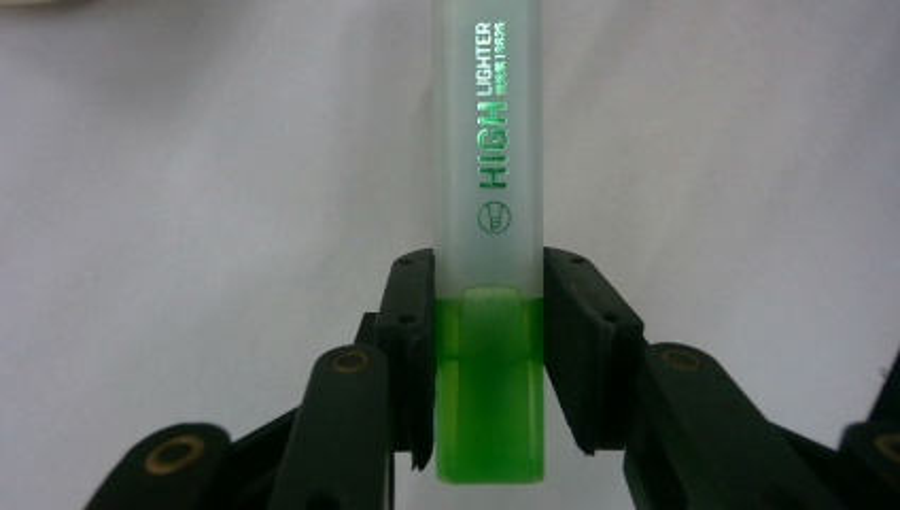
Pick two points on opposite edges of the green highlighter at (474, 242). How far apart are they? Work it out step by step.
Actual span ≈ 2.0 cm
Opposite edges: (436, 242), (542, 242)
Span in the image = 542 − 436 = 106 px
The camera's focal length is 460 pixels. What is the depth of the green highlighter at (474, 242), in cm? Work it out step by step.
Distance = focal length × actual span ÷ span in the image = 460 × 2.0 ÷ 106 = 8.7 cm
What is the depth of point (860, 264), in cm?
16.2
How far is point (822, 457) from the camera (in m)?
0.060
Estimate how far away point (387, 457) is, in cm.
5.2
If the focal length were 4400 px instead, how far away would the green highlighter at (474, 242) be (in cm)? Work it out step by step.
Distance = focal length × actual span ÷ span in the image = 4400 × 2.0 ÷ 106 = 83.0 cm
